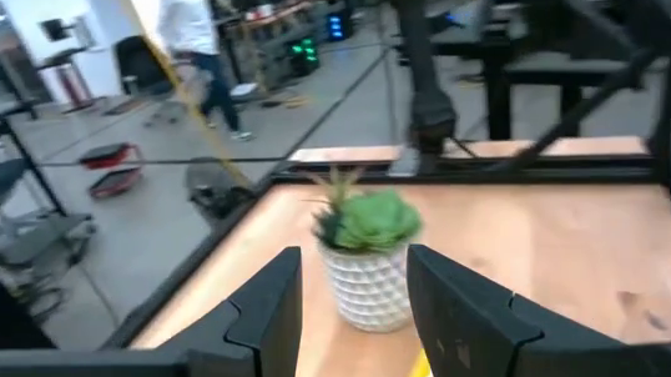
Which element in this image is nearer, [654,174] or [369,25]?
[654,174]

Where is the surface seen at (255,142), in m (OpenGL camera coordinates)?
(-0.682, 0.384, -3.371)

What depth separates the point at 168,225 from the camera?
254.4cm

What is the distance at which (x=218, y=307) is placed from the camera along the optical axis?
2.79 inches

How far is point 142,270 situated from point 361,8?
4565mm

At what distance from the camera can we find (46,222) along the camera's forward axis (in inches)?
107.44

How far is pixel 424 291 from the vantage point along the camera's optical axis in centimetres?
9.2

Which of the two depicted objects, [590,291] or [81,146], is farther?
[81,146]

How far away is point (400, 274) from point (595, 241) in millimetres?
311

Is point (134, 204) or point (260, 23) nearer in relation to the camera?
point (134, 204)

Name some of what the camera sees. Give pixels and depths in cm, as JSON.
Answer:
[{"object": "plant pot", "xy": [369, 286], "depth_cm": 48.5}]

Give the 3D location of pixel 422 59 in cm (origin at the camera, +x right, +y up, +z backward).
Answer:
(15.0, 22.6, -71.4)

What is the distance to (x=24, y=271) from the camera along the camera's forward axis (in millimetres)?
2338

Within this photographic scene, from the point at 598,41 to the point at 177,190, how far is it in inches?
119.23

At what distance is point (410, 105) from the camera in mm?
756

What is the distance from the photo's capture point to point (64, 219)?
8.959 feet

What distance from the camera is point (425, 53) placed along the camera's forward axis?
71.0cm

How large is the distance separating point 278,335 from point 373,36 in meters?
5.607
